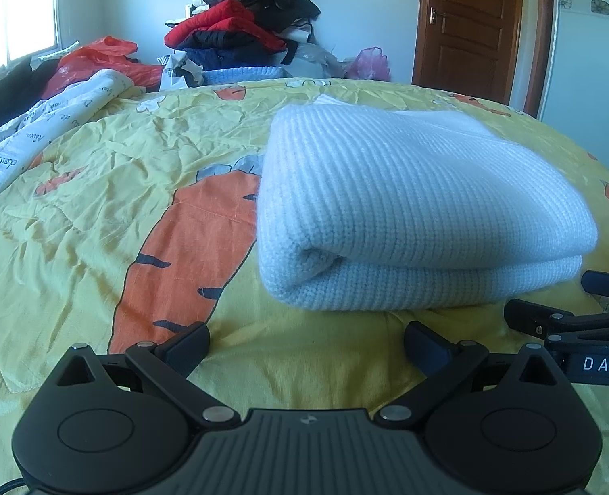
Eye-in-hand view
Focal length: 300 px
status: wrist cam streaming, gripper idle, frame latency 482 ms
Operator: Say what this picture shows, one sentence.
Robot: A gripper's two open jaws face a folded pale ribbed knit lying on a yellow carrot-print bedspread, with piled clothes and a door behind.
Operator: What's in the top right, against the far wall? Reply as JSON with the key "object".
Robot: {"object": "brown wooden door"}
Operator: Which is further into the scene, pixel [165, 149] or pixel [393, 327]?
Robot: Pixel [165, 149]
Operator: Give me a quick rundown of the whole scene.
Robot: It's a bedroom-like space with a yellow printed cover spread across most of the view and a folded pale knit garment on it. A black gripper is in the foreground, with part of another black device at the right edge. Clothes and plastic bags are piled at the back, near a window on the left and a wooden door on the right.
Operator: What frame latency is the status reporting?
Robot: The reported frame latency is 482 ms.
Operator: Please identify which of the folded pale-blue knit sweater at [413, 210] and the yellow carrot-print bedspread at [110, 186] is nearest the camera.
Robot: The folded pale-blue knit sweater
